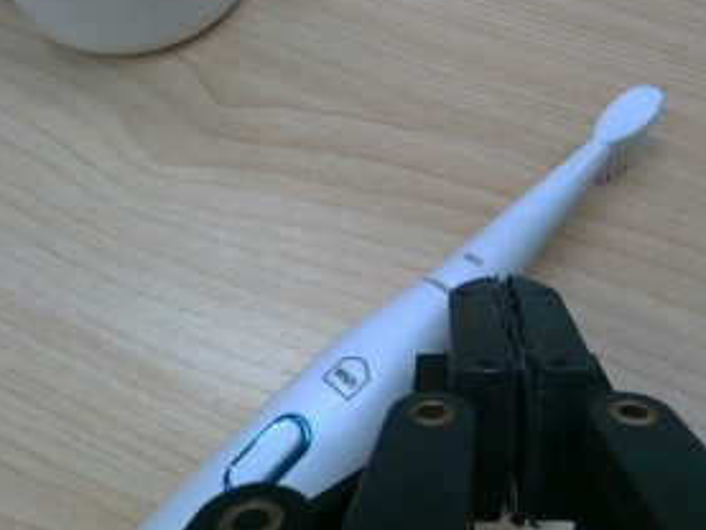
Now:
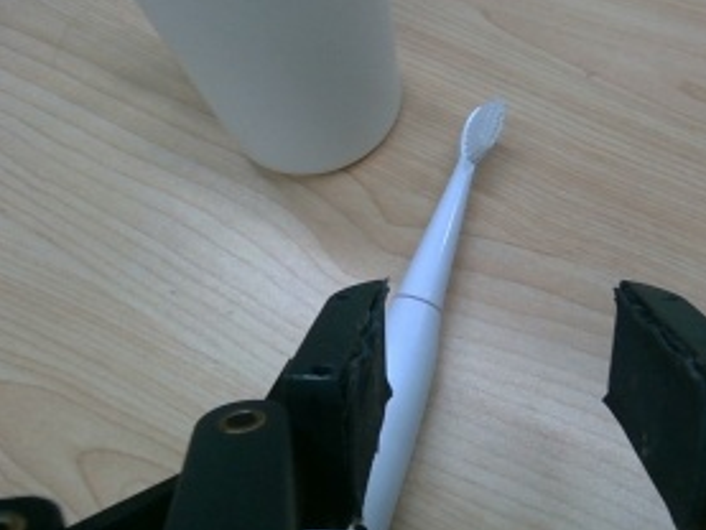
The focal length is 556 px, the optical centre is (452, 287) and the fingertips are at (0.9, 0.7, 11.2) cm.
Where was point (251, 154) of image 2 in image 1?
[50, 34]
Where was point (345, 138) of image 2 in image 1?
[168, 15]
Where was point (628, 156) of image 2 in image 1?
[515, 28]
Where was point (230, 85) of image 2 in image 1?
out of view
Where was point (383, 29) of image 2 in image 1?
out of view
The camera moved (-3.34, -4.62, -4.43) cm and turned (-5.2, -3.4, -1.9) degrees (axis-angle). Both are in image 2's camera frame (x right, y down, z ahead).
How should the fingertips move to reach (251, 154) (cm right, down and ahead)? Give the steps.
Match in image 1: (50, 34)
Lens distortion: small
Corrected for the turn = (50, 34) rotated by (5.2, 3.4, 1.9) degrees = (90, -31)
Parallax in y = -31 - 154 = -185 px
Pixels from centre = -31 - 287 = -318 px
Depth = (focal length · move down - pixels from centre · move ahead) / parallax = (556 · (-4.62) - (-318) · (-4.43)) / (-185) = (-2568.72 - 1408.74) / (-185) = -3977.46 / (-185) = 21.5 cm
Right of the camera = (x - centre x) · depth / focal length = (251 - 452) · 21.5 / 556 = -7.8 cm
Down from the camera = (y - centre y) · depth / focal length = (154 - 287) · 21.5 / 556 = -5.1 cm
Offset = (right, down, depth) - fingertips = (-7.8, -5.1, 21.5) - (0.9, 0.7, 11.2) = (-8.7, -5.8, 10.3) cm
If I closed now, would that point be between the fingertips? no
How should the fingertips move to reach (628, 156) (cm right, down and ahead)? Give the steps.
Match in image 1: (515, 28)
Lens distortion: small
Corrected for the turn = (515, 28) rotated by (5.2, 3.4, 1.9) degrees = (563, -36)
Parallax in y = -36 - 156 = -192 px
Pixels from centre = -36 - 287 = -323 px
Depth = (focal length · move down - pixels from centre · move ahead) / parallax = (556 · (-4.62) - (-323) · (-4.43)) / (-192) = (-2568.72 - 1430.89) / (-192) = -3999.61 / (-192) = 20.8 cm
Right of the camera = (x - centre x) · depth / focal length = (628 - 452) · 20.8 / 556 = 6.6 cm
Down from the camera = (y - centre y) · depth / focal length = (156 - 287) · 20.8 / 556 = -4.9 cm
Offset = (right, down, depth) - fingertips = (6.6, -4.9, 20.8) - (0.9, 0.7, 11.2) = (5.7, -5.6, 9.6) cm
If I closed now, would that point be between the fingertips? no
